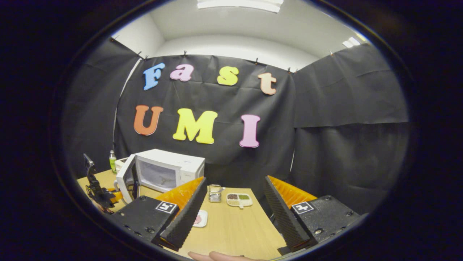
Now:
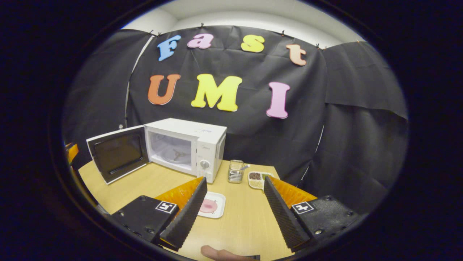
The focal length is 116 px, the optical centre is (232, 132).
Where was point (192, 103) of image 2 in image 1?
[174, 136]
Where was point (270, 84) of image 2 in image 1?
[242, 117]
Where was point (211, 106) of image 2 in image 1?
[190, 139]
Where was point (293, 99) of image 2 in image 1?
[263, 128]
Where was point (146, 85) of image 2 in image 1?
[132, 114]
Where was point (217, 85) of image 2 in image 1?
[196, 120]
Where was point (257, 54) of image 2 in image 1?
[231, 88]
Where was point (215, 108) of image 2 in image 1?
[194, 141]
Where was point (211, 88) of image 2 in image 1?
[190, 123]
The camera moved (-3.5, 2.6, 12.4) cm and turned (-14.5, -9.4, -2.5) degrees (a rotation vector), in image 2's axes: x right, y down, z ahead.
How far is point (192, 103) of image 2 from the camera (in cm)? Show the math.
In image 1: (174, 136)
Lens distortion: too large to triangulate
Estimated depth ≈ 83.2 cm
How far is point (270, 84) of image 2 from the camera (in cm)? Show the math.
In image 1: (242, 117)
Lens distortion: too large to triangulate
Estimated depth ≈ 77.0 cm
